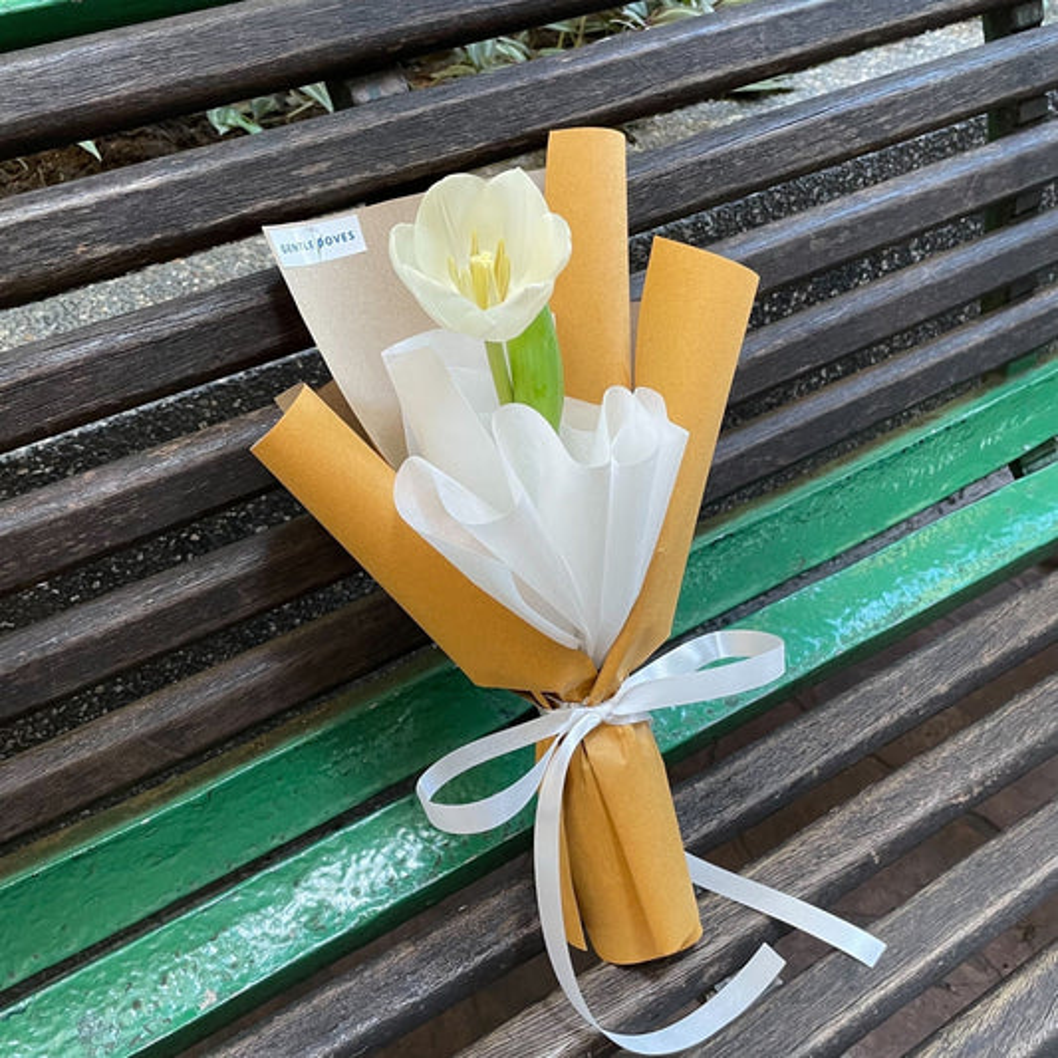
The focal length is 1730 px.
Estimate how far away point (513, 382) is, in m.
0.729
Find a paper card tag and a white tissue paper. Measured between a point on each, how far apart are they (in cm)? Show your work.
Paper card tag: at (318, 241), depth ≈ 76.3 cm
White tissue paper: at (534, 489), depth ≈ 71.5 cm
Gap across the image ≈ 14.6 cm
Depth gap = 76.3 - 71.5 = 4.8 cm
Straight-line distance = √(gap across the image² + depth gap²) = √(14.6² + 4.8²) = 15.4 cm
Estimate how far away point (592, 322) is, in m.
0.780
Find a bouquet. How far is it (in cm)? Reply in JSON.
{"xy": [540, 519], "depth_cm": 71.4}
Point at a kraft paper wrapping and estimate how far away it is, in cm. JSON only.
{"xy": [475, 624], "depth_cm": 75.8}
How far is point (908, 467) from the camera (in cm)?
106.6
